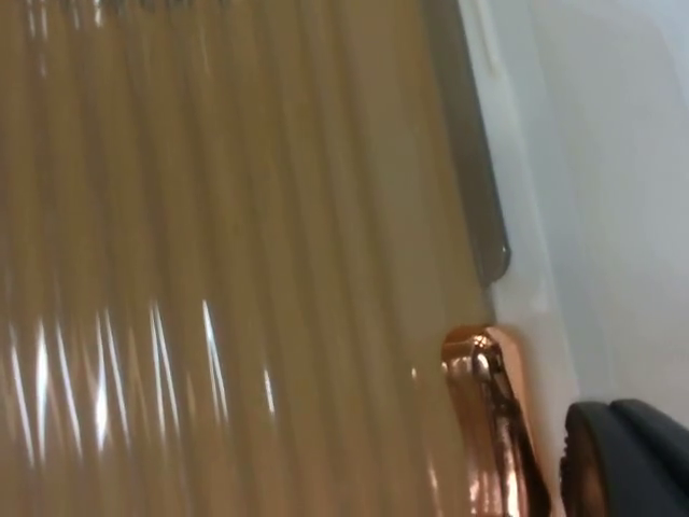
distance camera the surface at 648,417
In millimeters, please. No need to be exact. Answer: About 111 mm.
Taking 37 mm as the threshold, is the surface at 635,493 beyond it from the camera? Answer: Yes.
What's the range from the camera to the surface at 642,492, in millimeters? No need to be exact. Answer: About 92 mm.
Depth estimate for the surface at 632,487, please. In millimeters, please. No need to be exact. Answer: About 92 mm.
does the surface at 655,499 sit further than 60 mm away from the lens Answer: Yes.
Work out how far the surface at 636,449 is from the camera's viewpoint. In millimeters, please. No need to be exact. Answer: About 102 mm.
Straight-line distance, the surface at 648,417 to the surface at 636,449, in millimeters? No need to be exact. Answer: About 11 mm.
